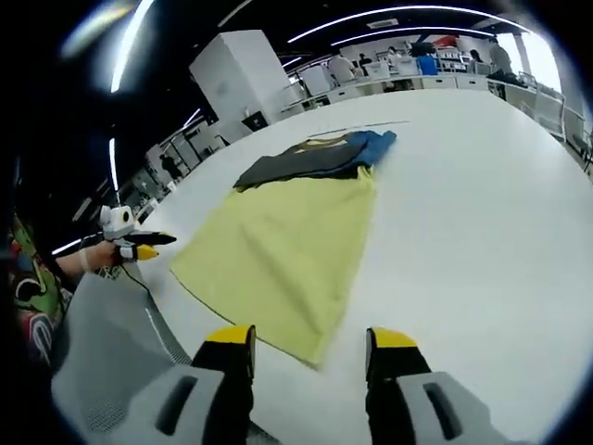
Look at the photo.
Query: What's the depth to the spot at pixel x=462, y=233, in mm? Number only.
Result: 130
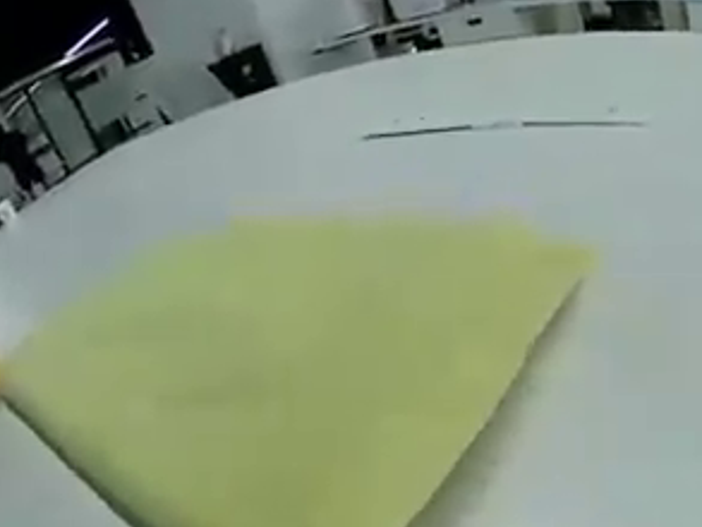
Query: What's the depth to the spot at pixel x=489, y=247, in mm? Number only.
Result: 241
